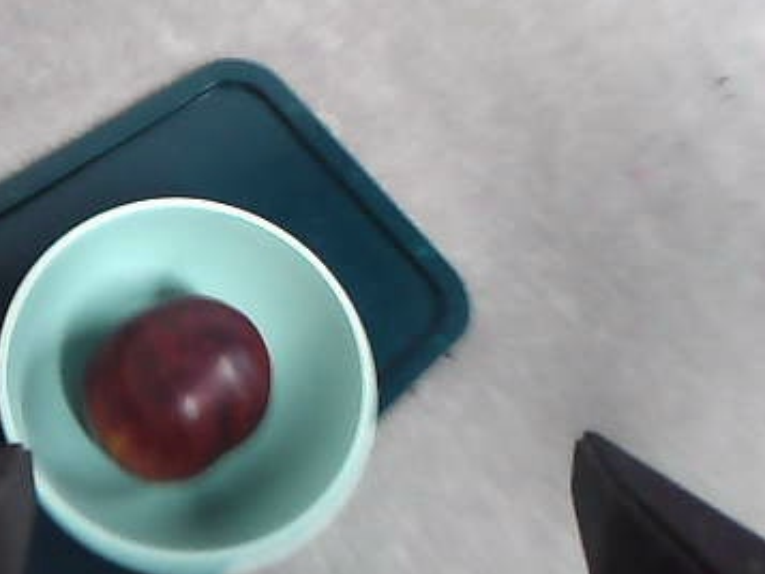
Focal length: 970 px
How far does the hand have to reach forward to get level with the dark maroon plum? [m] Answer in a sentence.
In the pointing direction, the distance still to close between the jaws and the dark maroon plum is 0.170 m.

For alignment with the dark maroon plum, would you move the gripper left or right? Answer in a sentence.
To center on the dark maroon plum, the arm must translate left.

